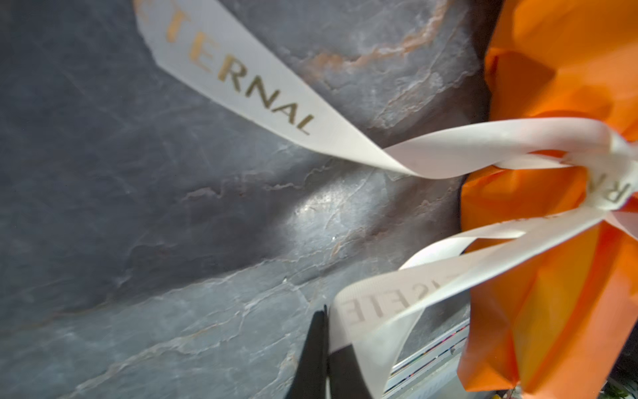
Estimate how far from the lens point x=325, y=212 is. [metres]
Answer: 0.117 metres
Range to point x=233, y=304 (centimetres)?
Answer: 11.3 centimetres
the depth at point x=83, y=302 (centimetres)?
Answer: 8.2 centimetres
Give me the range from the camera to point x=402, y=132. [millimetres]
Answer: 121 millimetres
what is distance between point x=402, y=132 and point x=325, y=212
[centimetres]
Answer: 5.8 centimetres
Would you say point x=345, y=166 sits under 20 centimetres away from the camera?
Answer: yes
